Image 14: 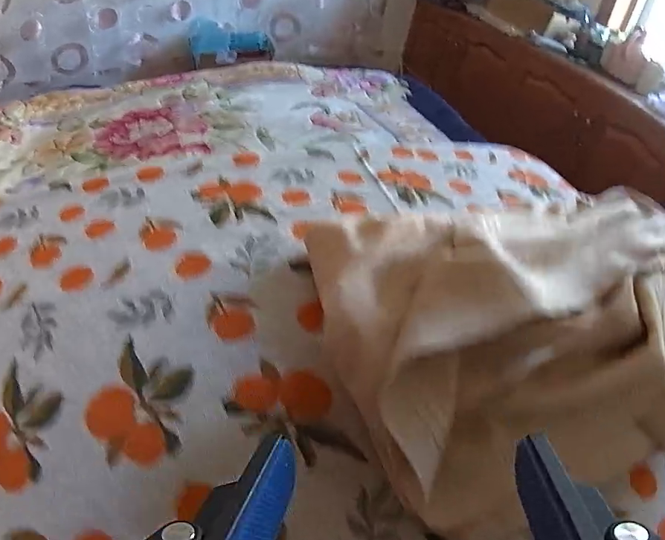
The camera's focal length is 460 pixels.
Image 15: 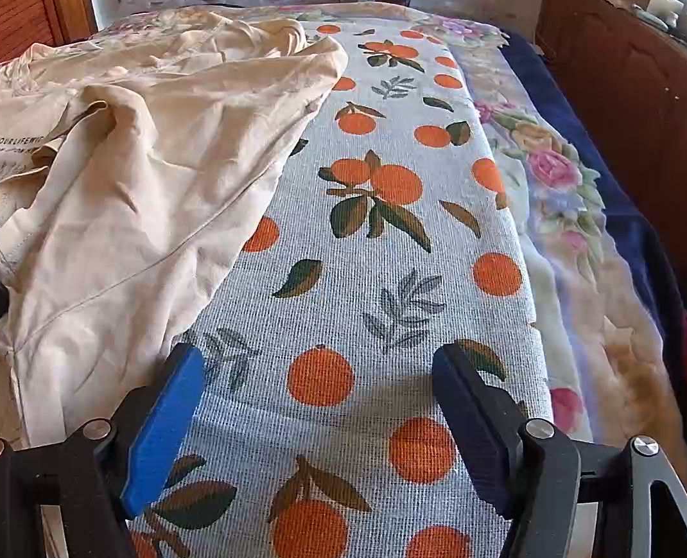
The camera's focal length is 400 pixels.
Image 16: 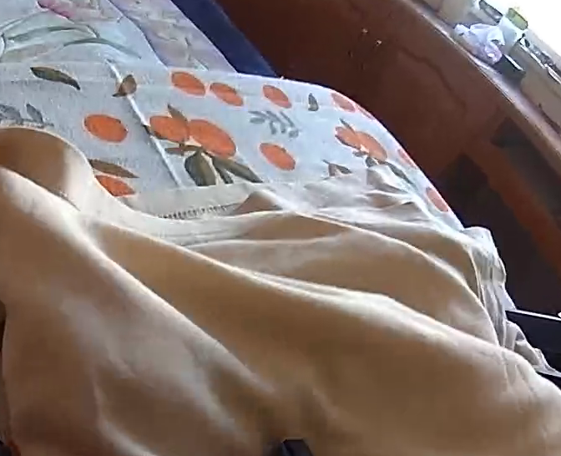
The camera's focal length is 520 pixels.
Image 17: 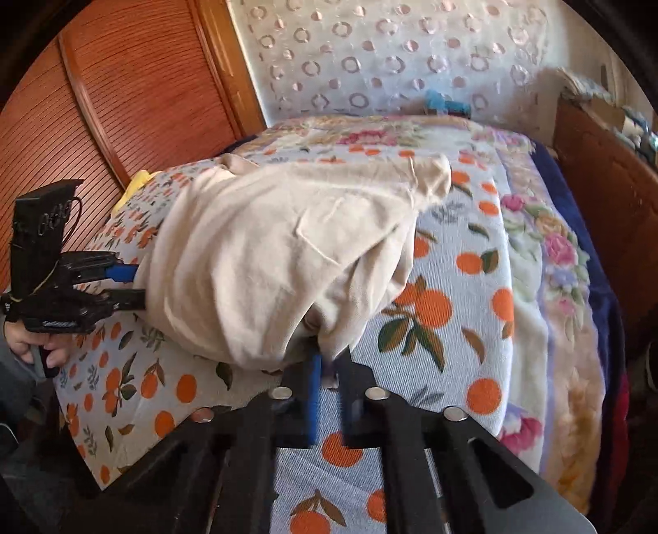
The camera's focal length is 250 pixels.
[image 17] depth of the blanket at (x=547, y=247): 18 in.
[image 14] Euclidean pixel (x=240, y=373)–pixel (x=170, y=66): 75 in.
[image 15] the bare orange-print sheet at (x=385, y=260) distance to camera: 7 in.
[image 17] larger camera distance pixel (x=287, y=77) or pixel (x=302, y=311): Pixel (x=287, y=77).
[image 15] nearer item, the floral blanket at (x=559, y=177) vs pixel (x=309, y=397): Pixel (x=309, y=397).
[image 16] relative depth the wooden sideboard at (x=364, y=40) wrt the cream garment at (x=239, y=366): 50 in.
